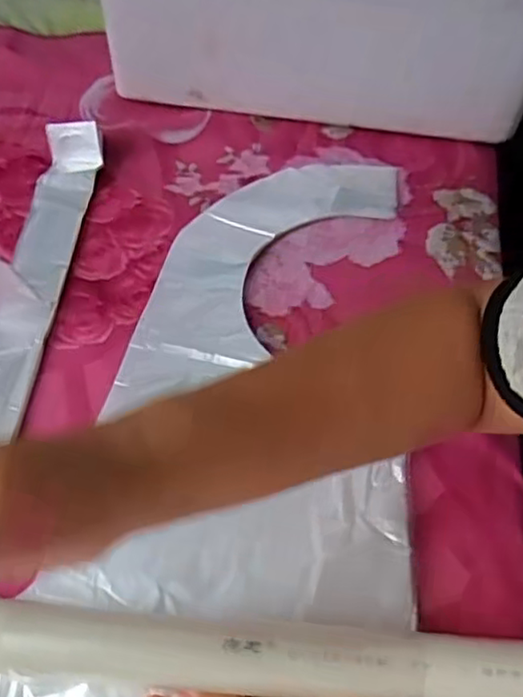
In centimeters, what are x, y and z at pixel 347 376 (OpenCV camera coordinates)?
(3.8, 1.5, 28.8)

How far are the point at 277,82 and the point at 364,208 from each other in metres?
0.143

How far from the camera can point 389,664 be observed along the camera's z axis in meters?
0.317

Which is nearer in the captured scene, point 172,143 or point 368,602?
point 368,602

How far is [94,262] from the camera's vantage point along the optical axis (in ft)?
1.760

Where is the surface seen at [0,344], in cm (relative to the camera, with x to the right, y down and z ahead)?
(-19.6, 0.1, 47.5)

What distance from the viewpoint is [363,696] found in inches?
12.50

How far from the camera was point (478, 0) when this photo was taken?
1.697ft

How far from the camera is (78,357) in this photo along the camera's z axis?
48.0cm

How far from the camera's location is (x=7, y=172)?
59.1 cm

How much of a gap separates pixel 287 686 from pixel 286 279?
31.0 cm

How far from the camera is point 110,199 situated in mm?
576

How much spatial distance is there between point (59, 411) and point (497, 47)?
1.464 ft

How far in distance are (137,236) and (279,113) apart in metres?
0.191

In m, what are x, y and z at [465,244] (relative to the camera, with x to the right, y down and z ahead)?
(0.168, -0.081, 0.552)

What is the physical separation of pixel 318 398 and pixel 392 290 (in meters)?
0.261

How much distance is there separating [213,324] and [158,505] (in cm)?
26.7

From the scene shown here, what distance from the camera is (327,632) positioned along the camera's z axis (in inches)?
13.29

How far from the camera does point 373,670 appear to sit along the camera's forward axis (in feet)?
1.034

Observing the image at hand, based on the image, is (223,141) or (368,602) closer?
(368,602)
